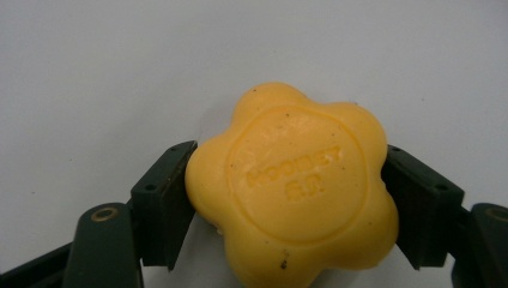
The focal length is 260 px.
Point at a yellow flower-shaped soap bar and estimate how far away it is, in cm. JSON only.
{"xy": [284, 184], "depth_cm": 6.6}
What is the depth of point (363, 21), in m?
0.132
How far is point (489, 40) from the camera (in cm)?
12.8
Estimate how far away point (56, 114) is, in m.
0.117
